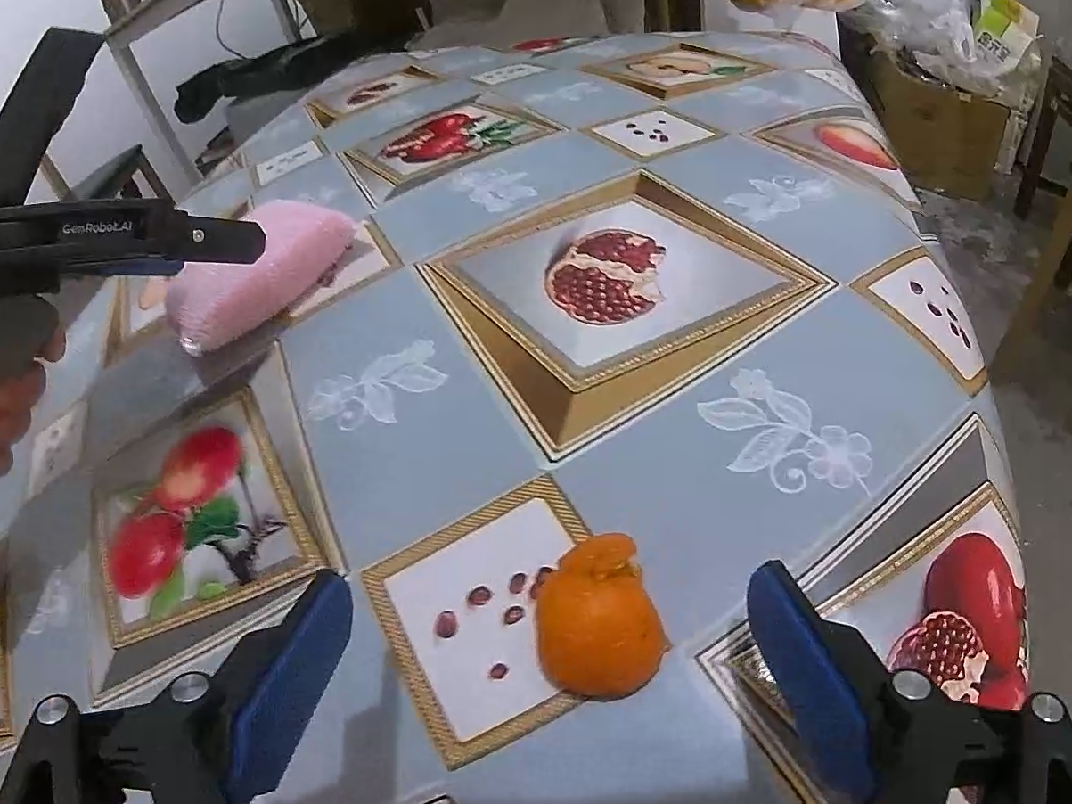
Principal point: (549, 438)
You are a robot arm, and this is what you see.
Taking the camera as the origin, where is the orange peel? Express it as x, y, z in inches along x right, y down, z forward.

(0.5, 1.7, 4.9)

